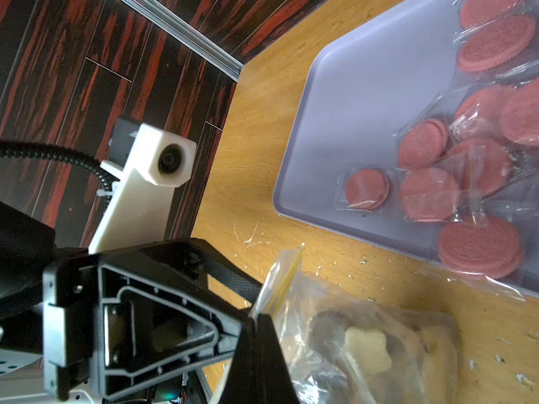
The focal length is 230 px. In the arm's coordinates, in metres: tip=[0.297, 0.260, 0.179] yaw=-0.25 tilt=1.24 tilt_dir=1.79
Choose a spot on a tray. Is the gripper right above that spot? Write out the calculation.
Tray: at (378, 76)
Where the gripper would land: (422, 339)
Error right in the image ≈ 0.045 m, after correcting for the viewing angle (in raw pixels, the point is left of the landing spot)
Error up in the image ≈ 0.265 m
Image right, in the arm's axes = (cos(yaw), sin(yaw)) = (cos(-0.25), sin(-0.25)) = (0.969, -0.247)
Image up, in the arm's axes = (-sin(yaw), cos(yaw)) = (0.247, 0.969)
Move = error right × image right + error up × image up = 0.045 × (0.969, -0.247) + 0.265 × (0.247, 0.969) = (0.109, 0.246) m
New position = tip + move = (0.297, 0.260) + (0.109, 0.246) = (0.406, 0.506) m
Length of the move = √(0.109² + 0.246²) = 0.269 m
Lined up (within 0.02 m)? 0.269 ≥ 0.02, so no
